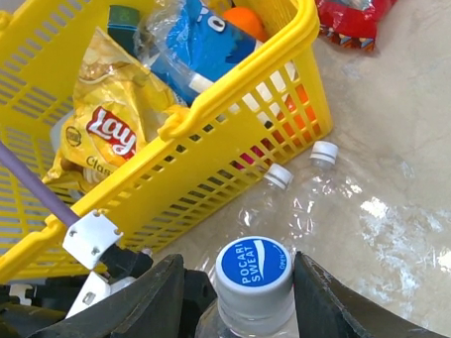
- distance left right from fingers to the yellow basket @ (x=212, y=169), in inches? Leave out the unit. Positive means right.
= -1.2
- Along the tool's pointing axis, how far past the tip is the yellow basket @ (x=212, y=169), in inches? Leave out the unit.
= 9.4
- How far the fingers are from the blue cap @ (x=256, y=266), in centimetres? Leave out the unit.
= 0.8
